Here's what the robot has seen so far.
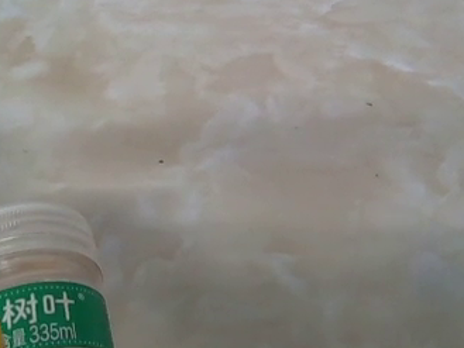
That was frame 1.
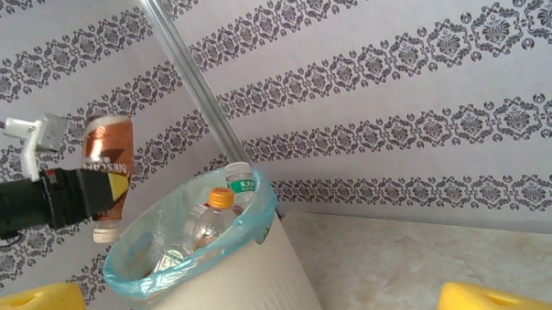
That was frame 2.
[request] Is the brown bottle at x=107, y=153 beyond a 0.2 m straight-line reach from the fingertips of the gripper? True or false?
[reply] True.
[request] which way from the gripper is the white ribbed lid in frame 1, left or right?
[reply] Left.
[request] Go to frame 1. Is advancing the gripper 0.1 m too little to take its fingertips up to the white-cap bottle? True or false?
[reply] False.
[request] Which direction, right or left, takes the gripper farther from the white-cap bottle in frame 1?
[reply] Right.
